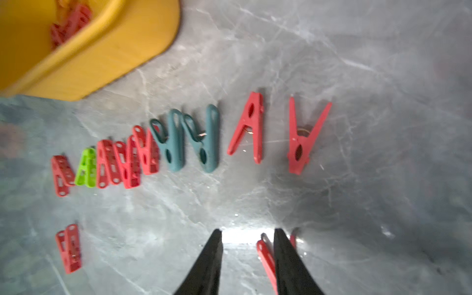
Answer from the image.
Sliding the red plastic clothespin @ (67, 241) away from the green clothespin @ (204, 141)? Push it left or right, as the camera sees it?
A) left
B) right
A
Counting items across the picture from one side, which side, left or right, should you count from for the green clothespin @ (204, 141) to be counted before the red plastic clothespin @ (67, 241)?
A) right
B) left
A
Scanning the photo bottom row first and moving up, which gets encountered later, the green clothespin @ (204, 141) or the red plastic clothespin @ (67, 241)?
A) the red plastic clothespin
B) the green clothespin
B
